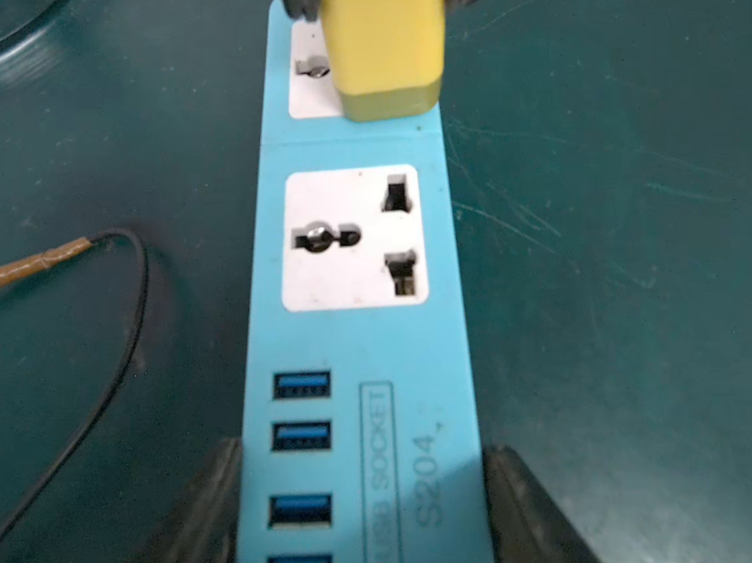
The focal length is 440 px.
Projected onto the approach axis, the distance from the fingertips to the yellow plug @ column 383, row 8 comes to 0.027 m.
From the fingertips, the distance to the light-blue power strip @ column 357, row 259 comes to 0.044 m.
Before approaching the yellow plug @ column 383, row 8, the arm must first move 0.003 m to the right and 0.084 m up.
